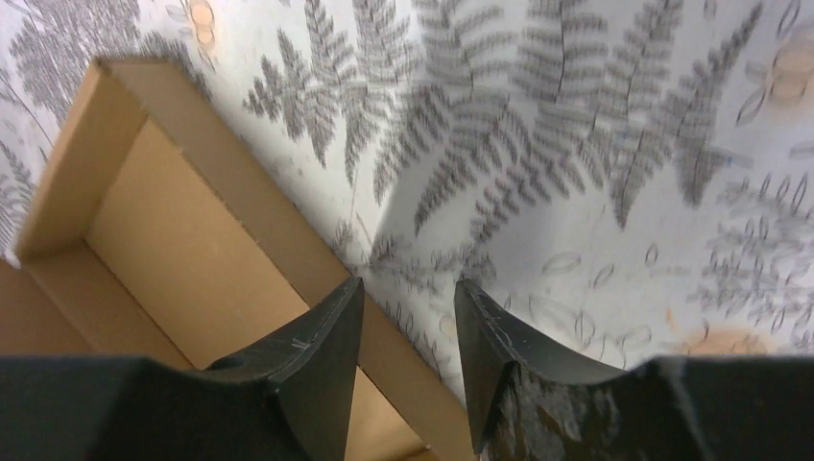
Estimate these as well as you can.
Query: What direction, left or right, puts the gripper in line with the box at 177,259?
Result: left
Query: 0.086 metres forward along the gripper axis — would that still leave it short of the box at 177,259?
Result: no
